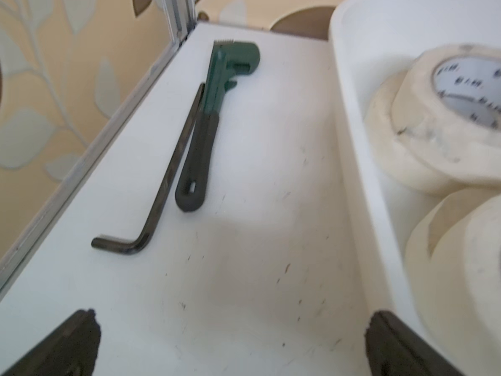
The green-handled metal implement is the destination. Which way should the tape roll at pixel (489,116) be pushed: left or right?
left
Horizontal centring check: should the hex key move left or right, with the camera held still?
right
To get to the tape roll, does the hex key need to travel up or down in the frame?
up
Based on this camera view, which vertical direction (down or up) increases the gripper's clearance from the green-handled metal implement?
down
Can you tell whether the hex key is farther from the camera or closer to it than the green-handled metal implement?
closer
